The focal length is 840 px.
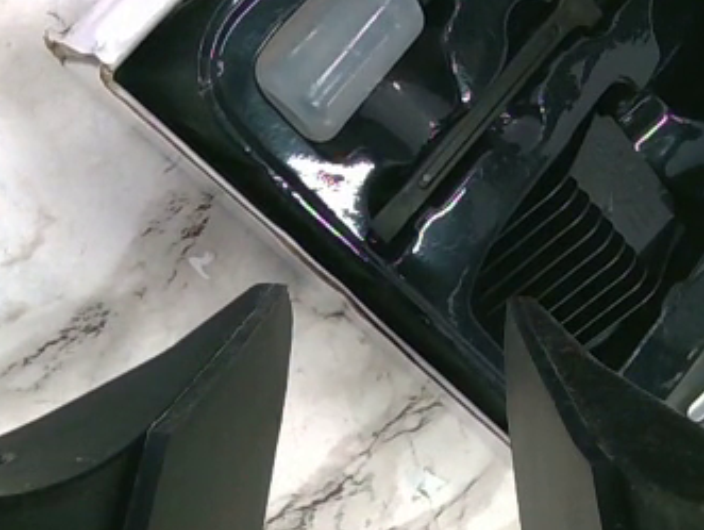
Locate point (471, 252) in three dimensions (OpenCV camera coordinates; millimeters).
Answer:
(24, -3, 164)

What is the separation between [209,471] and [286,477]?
12.3 cm

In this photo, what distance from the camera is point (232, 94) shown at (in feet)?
0.445

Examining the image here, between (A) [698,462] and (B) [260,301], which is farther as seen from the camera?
(B) [260,301]

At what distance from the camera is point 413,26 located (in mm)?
151

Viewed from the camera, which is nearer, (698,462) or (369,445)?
(698,462)

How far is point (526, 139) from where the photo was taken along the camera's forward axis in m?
0.167

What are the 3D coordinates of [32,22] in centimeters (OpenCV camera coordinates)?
(-6.6, -5.0, 17.4)

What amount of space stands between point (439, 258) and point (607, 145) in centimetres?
5.1

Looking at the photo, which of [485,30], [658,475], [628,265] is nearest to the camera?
[658,475]

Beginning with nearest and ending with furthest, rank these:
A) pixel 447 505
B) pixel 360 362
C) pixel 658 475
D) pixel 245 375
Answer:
pixel 658 475 < pixel 245 375 < pixel 360 362 < pixel 447 505

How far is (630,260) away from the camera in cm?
18.8

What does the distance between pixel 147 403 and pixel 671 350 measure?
143mm

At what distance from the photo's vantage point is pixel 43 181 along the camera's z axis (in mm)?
183

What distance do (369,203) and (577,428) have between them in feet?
0.248

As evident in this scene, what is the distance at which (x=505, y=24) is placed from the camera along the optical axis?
0.159 metres

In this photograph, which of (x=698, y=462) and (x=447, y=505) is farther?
(x=447, y=505)

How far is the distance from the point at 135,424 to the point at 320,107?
0.073 meters

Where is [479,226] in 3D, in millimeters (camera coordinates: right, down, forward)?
(26, -8, 165)

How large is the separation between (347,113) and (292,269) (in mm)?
69

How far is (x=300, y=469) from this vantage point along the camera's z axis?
0.224 meters

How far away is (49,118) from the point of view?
0.180 meters

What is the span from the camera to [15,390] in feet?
0.626
